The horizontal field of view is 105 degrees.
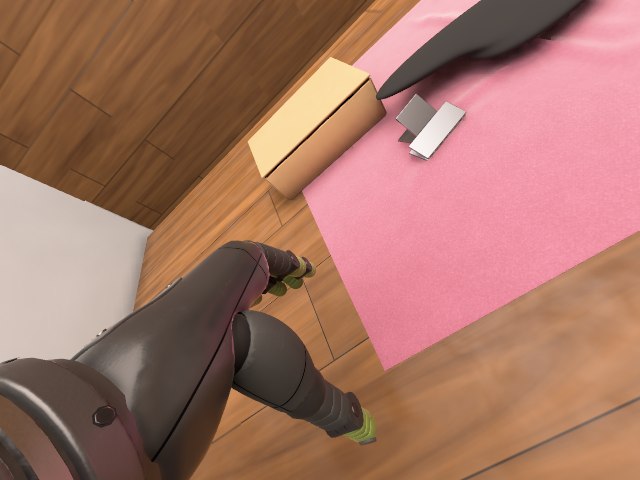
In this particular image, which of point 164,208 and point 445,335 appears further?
point 164,208

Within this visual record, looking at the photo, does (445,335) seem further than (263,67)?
No

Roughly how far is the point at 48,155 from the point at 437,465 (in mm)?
1665

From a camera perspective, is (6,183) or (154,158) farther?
(154,158)

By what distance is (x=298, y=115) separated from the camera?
1.376ft

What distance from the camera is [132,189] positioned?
1.302 m

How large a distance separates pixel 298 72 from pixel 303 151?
106.9cm

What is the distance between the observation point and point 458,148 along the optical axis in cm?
29.9

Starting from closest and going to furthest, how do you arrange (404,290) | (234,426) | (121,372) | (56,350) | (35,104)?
(121,372) < (404,290) < (234,426) < (56,350) < (35,104)

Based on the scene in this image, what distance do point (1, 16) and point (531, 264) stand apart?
1564mm

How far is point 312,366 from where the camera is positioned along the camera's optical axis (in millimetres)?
110

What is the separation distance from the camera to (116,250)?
712 mm

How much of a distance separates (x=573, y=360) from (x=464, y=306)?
7.3 centimetres

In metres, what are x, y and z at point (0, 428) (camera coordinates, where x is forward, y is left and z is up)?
(0.041, 0.053, -0.031)

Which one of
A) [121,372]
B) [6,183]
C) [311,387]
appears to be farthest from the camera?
[6,183]

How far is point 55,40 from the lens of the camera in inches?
34.86

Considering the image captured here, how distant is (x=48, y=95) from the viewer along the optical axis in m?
0.969

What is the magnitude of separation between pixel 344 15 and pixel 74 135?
1313 mm

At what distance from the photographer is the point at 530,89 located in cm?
28.0

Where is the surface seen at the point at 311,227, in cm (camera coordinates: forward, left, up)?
(38.9, 1.3, 2.0)

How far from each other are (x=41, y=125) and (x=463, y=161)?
155.3cm

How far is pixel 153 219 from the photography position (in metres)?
1.450

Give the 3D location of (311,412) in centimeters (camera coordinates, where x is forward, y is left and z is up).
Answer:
(10.8, 0.4, -7.5)
